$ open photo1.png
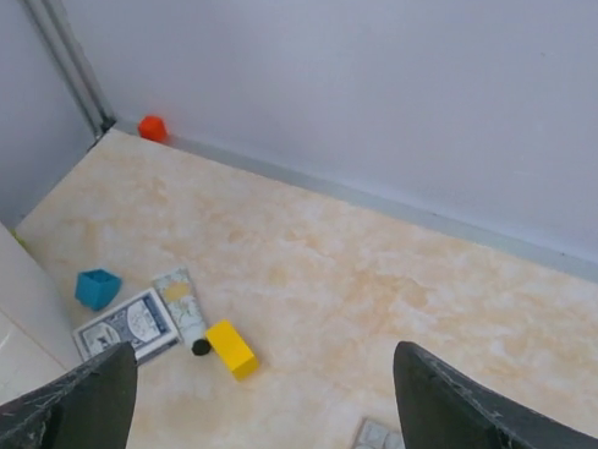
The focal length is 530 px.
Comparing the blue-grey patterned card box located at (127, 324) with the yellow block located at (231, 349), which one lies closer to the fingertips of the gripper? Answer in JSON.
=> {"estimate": "yellow block"}
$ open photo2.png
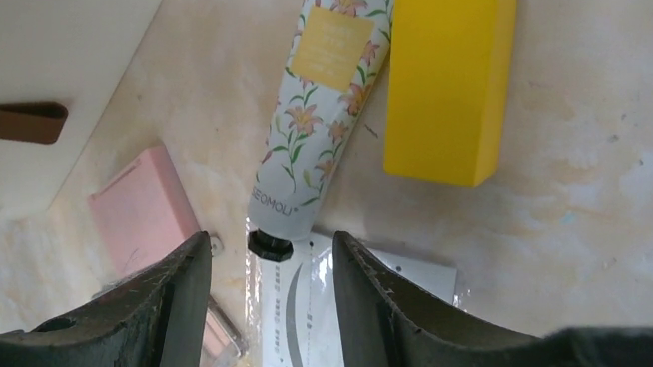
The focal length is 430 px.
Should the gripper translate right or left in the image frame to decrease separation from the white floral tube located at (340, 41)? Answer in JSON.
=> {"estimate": "right"}
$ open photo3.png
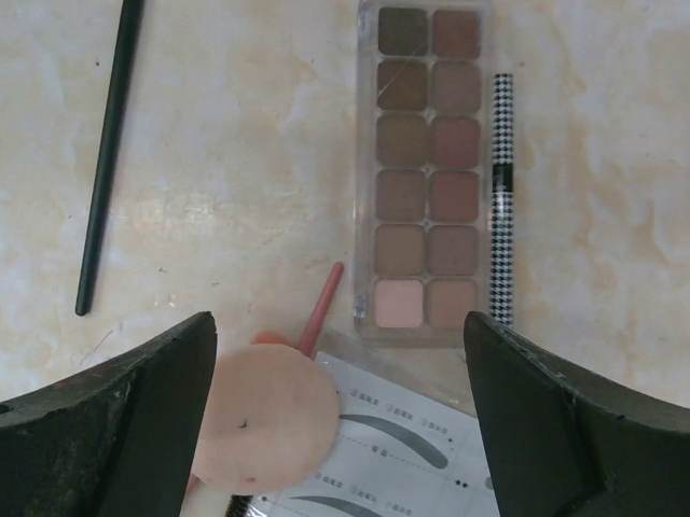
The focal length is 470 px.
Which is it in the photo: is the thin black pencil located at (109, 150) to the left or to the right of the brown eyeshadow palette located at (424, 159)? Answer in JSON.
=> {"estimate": "left"}
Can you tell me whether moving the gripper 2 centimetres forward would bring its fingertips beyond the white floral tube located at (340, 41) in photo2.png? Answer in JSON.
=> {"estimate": false}
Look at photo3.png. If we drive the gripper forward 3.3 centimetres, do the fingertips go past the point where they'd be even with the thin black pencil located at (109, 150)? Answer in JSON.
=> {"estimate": false}
